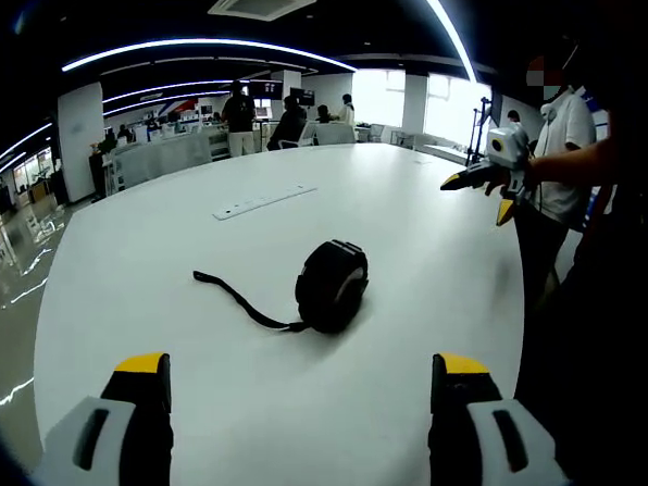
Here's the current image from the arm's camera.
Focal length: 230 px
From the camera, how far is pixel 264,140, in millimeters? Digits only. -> 3550
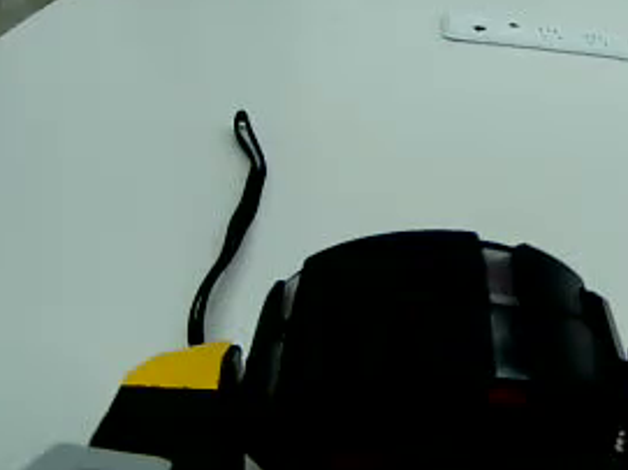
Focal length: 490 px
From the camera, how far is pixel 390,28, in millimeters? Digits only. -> 357
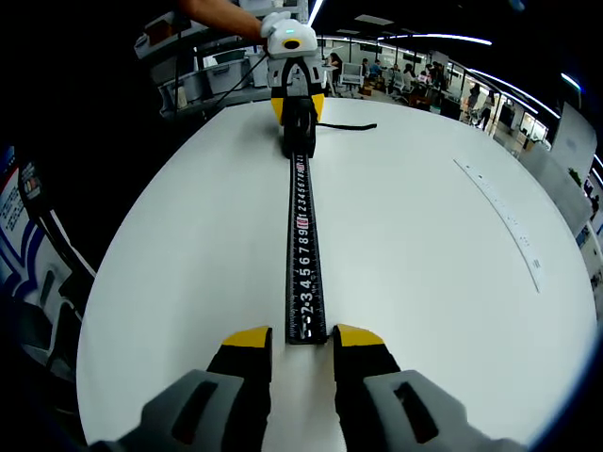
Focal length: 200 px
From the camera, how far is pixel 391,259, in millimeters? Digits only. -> 160
